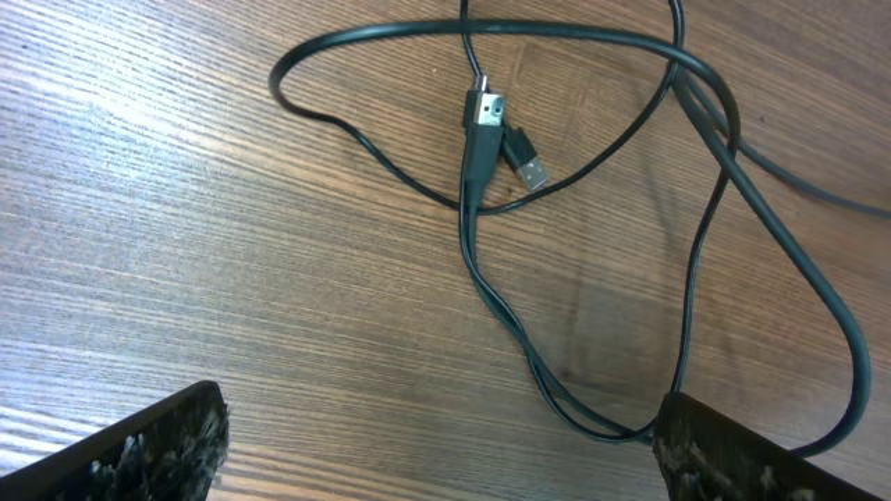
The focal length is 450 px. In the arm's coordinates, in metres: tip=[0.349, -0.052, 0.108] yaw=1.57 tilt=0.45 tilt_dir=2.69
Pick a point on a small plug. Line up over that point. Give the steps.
Small plug: at (518, 150)
Spot straight below the gripper: (391, 308)
Offset right in the image ≈ 0.058 m
Offset up in the image ≈ 0.074 m
Image right, in the arm's axes = (cos(yaw), sin(yaw)) = (cos(1.57), sin(1.57)) = (0.001, 1.000)
Image up, in the arm's axes = (-sin(yaw), cos(yaw)) = (-1.000, 0.001)
Move = offset right × image right + offset up × image up = 0.058 × (0.001, 1.000) + 0.074 × (-1.000, 0.001) = (-0.074, 0.058) m
New position = tip + move = (0.349, -0.052) + (-0.074, 0.058) = (0.275, 0.006) m
Length of the move = √((-0.074)² + 0.058²) = 0.094 m
Lined up before the move (within 0.02 m)? 0.094 ≥ 0.02, so no
